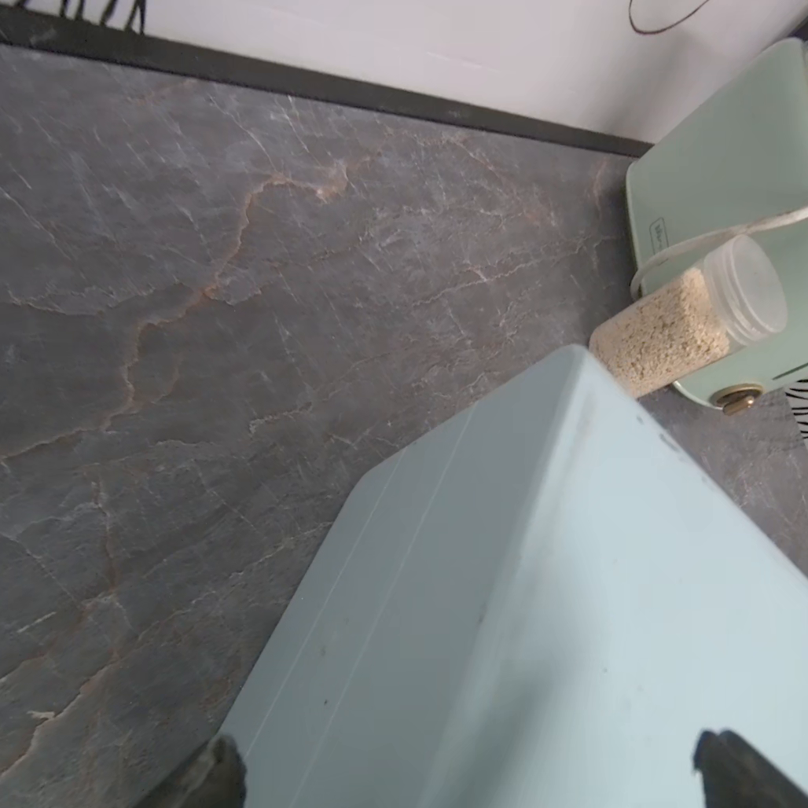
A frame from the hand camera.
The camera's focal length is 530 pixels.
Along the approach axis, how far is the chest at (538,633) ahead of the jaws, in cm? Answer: about 2.2 centimetres
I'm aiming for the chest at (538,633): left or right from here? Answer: right
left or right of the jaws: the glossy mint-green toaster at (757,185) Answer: right
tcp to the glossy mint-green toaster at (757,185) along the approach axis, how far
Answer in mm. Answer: about 359 millimetres
